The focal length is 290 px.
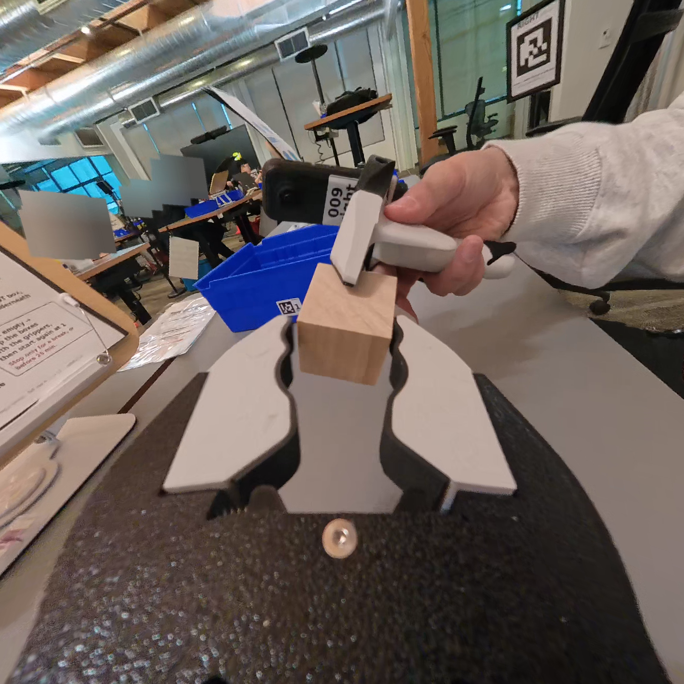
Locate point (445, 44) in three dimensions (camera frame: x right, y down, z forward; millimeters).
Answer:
(1697, -4892, 4722)

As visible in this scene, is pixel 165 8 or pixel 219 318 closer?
pixel 219 318

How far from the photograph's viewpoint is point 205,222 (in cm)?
324.1

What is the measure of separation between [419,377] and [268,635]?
0.220ft

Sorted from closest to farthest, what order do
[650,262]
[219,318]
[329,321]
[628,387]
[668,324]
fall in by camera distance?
1. [329,321]
2. [628,387]
3. [650,262]
4. [219,318]
5. [668,324]

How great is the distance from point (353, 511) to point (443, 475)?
6.93 inches

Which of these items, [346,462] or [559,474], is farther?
[346,462]

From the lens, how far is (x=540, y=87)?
1.354 meters

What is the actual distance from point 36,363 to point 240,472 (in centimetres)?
34.4

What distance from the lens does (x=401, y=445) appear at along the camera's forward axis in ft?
0.227

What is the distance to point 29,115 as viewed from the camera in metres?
4.719

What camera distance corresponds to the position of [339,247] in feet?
0.437

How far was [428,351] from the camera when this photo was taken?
101mm

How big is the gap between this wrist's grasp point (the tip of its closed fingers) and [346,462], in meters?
0.152

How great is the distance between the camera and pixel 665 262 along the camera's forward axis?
256mm

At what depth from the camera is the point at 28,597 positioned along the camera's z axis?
226mm

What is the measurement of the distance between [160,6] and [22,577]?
20.752 feet

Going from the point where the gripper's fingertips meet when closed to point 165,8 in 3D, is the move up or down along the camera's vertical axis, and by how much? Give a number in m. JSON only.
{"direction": "up", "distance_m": 4.539}

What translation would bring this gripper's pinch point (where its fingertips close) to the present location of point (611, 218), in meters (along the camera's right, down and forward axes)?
(0.209, -0.085, 0.079)

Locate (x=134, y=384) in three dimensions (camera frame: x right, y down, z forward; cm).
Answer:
(-33.9, 6.9, 46.8)

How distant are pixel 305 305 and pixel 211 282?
0.378 metres

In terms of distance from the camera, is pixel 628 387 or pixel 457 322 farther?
pixel 457 322

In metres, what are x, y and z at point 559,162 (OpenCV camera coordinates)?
(0.159, -0.132, 0.210)

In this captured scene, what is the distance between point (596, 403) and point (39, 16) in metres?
4.848

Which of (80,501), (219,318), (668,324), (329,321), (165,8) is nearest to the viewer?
(329,321)

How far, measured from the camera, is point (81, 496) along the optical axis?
0.298m

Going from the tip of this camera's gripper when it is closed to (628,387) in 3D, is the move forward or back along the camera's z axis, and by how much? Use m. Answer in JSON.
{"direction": "forward", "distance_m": 0.083}
